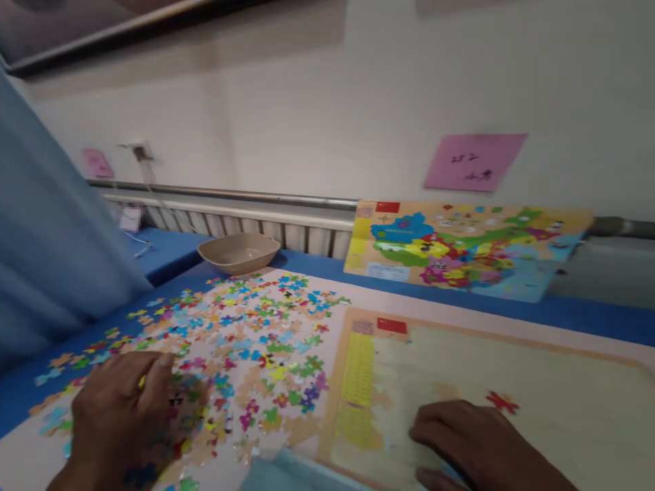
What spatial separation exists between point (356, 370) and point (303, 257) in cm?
44.0

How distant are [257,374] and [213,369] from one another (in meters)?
0.075

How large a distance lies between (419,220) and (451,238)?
3.50 inches

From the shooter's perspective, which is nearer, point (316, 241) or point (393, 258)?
point (393, 258)

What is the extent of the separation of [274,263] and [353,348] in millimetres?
374

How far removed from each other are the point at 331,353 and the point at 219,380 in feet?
0.609

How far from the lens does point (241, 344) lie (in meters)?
0.367

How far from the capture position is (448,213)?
0.541 m

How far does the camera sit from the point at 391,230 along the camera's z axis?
0.581 m

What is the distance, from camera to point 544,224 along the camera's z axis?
0.515 m

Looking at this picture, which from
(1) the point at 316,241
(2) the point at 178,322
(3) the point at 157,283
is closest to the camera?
(2) the point at 178,322

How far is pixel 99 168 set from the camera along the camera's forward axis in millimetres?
777

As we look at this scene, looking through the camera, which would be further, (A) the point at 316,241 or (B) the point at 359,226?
(A) the point at 316,241

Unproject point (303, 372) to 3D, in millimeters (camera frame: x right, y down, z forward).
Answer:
(-39, 264, 332)

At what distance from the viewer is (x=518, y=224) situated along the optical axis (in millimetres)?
513

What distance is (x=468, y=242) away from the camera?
1.795 feet

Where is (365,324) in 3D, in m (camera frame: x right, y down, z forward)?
(0.071, 0.206, 0.438)

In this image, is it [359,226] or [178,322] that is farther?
[359,226]

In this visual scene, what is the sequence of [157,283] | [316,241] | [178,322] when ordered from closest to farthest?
[178,322]
[157,283]
[316,241]

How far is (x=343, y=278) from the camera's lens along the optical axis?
1.943 feet

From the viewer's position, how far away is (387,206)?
22.29 inches

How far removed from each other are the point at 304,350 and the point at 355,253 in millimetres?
351

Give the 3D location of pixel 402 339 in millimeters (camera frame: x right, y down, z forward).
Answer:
(131, 226, 414)
